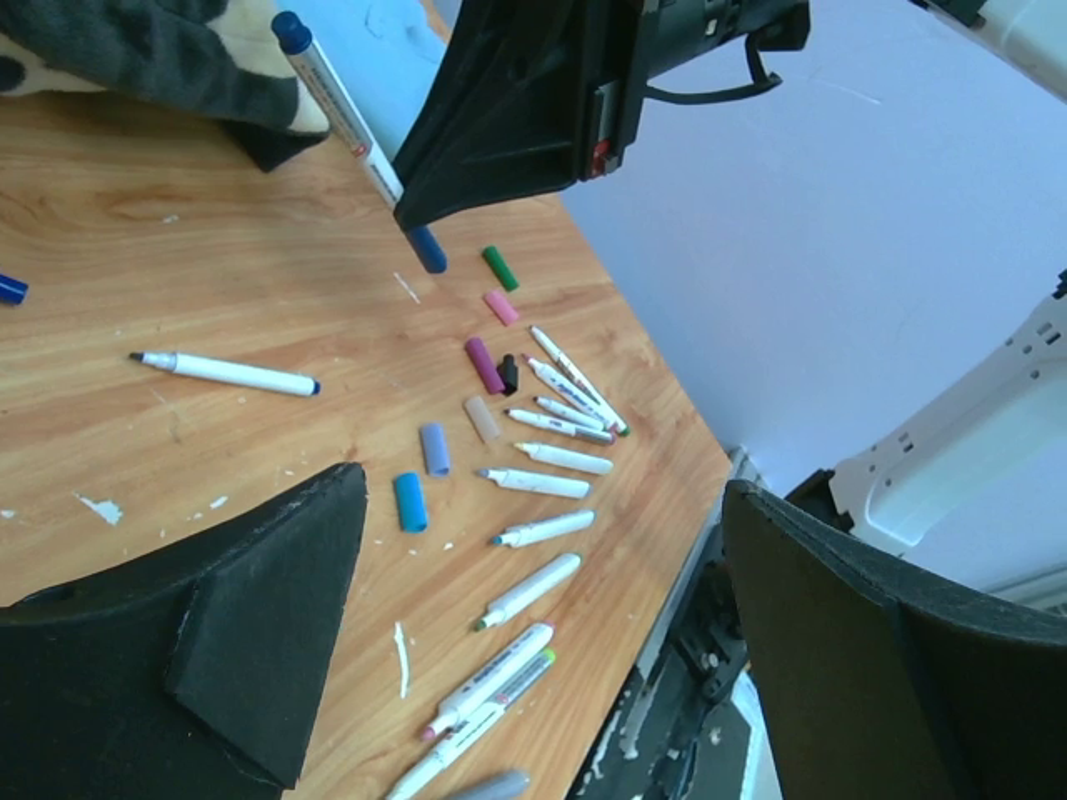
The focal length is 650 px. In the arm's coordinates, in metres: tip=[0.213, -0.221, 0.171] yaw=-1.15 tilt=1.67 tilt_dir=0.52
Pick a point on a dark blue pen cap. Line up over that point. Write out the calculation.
Dark blue pen cap: pixel (12, 290)
Where the gripper would land: (210, 698)
Error right in the picture ≈ -0.130 m
Error up in the picture ≈ 0.103 m
Picture right, in the arm's axes = (cos(yaw), sin(yaw)) = (cos(-1.15), sin(-1.15)) = (0.408, -0.913)
Picture up, in the arm's axes = (-sin(yaw), cos(yaw)) = (0.913, 0.408)
Move = error right × picture right + error up × picture up = -0.130 × (0.408, -0.913) + 0.103 × (0.913, 0.408) = (0.041, 0.161) m
Goal = tip + move = (0.213, -0.221) + (0.041, 0.161) = (0.254, -0.060) m
Distance to move = √(0.041² + 0.161²) = 0.166 m
Lined up already (within 0.02 m)? 0.166 ≥ 0.02, so no
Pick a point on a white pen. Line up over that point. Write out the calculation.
White pen: pixel (172, 362)
Where the gripper would land: (210, 698)
Error right in the picture ≈ -0.073 m
Error up in the picture ≈ 0.117 m
Picture right, in the arm's axes = (cos(yaw), sin(yaw)) = (cos(-1.15), sin(-1.15)) = (0.408, -0.913)
Picture up, in the arm's axes = (-sin(yaw), cos(yaw)) = (0.913, 0.408)
Move = error right × picture right + error up × picture up = -0.073 × (0.408, -0.913) + 0.117 × (0.913, 0.408) = (0.077, 0.114) m
Goal = tip + move = (0.213, -0.221) + (0.077, 0.114) = (0.290, -0.107) m
Distance to move = √(0.077² + 0.114²) = 0.138 m
Lined up already (within 0.02 m)? 0.138 ≥ 0.02, so no
